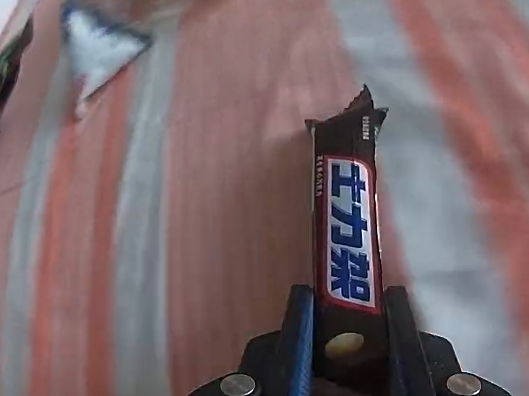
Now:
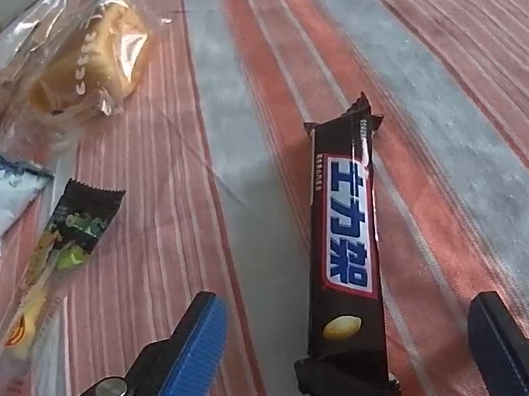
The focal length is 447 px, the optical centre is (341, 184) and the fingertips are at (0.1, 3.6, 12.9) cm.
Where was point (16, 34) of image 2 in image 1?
out of view
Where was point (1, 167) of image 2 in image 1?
[99, 27]
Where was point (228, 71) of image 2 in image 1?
out of view
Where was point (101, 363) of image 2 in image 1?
[206, 212]
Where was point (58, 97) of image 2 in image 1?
out of view
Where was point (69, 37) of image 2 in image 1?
out of view
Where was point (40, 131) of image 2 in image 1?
[139, 0]
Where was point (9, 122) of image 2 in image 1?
out of view
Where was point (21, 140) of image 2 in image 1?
[120, 5]
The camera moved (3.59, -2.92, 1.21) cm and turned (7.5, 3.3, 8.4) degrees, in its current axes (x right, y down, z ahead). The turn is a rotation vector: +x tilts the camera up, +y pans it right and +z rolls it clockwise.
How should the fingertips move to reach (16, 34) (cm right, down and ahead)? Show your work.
Same point in image 1: out of view, so can't triangulate
Estimated depth: about 21.7 cm
Right of the camera: about -20.8 cm
Down from the camera: about -9.5 cm
From the fingertips = (right, down, depth) - fingertips = (-20.8, -9.5, 21.7) - (0.1, 3.6, 12.9) = (-20.9, -13.1, 8.8) cm
If I closed now, would that point be between the fingertips? no
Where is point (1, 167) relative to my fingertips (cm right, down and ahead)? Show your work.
Same point in image 1: (99, 27)
Lens distortion: too large to triangulate
Estimated depth: about 19.3 cm
Right of the camera: about -18.7 cm
Down from the camera: about -0.9 cm
From the fingertips = (right, down, depth) - fingertips = (-18.7, -0.9, 19.3) - (0.1, 3.6, 12.9) = (-18.8, -4.5, 6.4) cm
If I closed now, would that point be between the fingertips? no
